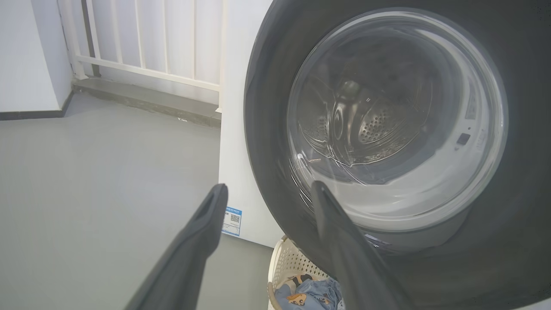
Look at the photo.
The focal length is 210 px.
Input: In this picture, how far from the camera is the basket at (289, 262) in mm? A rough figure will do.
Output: 554mm
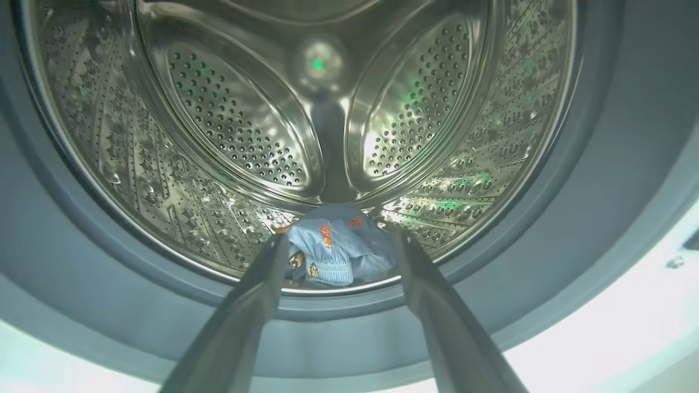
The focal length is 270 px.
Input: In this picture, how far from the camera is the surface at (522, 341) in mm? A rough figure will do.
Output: 159mm
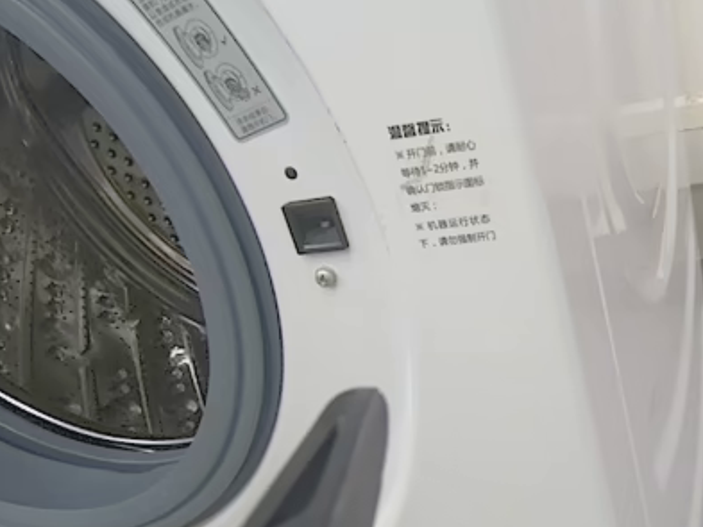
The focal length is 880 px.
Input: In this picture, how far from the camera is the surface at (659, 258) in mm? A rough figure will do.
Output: 478mm
